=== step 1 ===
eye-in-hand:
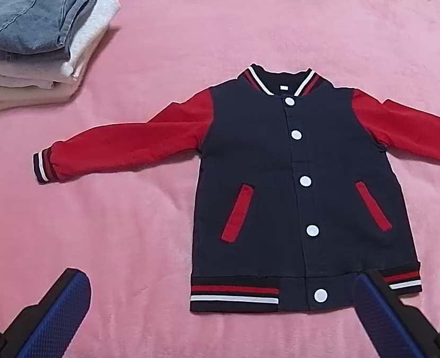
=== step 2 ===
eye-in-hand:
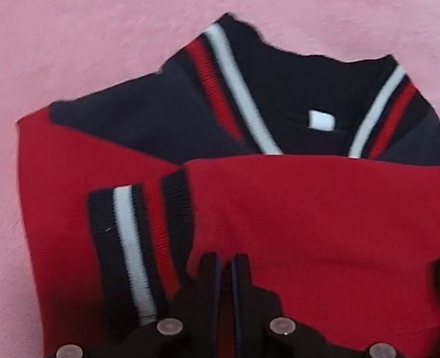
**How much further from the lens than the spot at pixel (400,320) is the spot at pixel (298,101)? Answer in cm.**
Approximately 4.1 cm

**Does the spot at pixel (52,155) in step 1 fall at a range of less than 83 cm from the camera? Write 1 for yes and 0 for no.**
1

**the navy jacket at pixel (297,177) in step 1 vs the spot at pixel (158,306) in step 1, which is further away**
The navy jacket at pixel (297,177) in step 1

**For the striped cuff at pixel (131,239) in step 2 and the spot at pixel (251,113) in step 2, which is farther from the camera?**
The spot at pixel (251,113) in step 2

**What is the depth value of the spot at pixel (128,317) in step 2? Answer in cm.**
Approximately 12.6 cm

